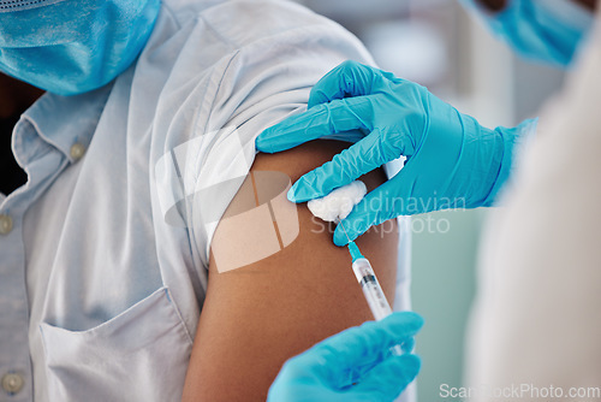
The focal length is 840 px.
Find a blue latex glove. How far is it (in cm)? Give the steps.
Position in the image: (391, 136)
Edge pixels: (263, 131), (509, 170)
Size in the image = sqrt((509 - 263)^2 + (170 - 131)^2) = 249 px
Actual size ≈ 17.4 cm
Depth = focal length * actual size / size in the image = 840 * 17.4 / 249 = 58.7 cm
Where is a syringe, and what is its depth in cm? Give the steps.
Position in the image: (370, 285)
Edge pixels: (340, 224), (399, 355)
Size in the image = sqrt((399 - 340)^2 + (355 - 224)^2) = 144 px
Actual size ≈ 8.9 cm
Depth = focal length * actual size / size in the image = 840 * 8.9 / 144 = 51.9 cm
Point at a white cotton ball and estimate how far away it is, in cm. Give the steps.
Position in the image: (338, 201)
Edge pixels: (314, 214), (366, 188)
Size in the image = sqrt((366 - 314)^2 + (214 - 188)^2) = 58 px
Actual size ≈ 3.9 cm
Depth = focal length * actual size / size in the image = 840 * 3.9 / 58 = 56.5 cm
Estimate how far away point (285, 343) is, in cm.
53.4
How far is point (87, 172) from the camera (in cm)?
61.6
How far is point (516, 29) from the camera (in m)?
0.64
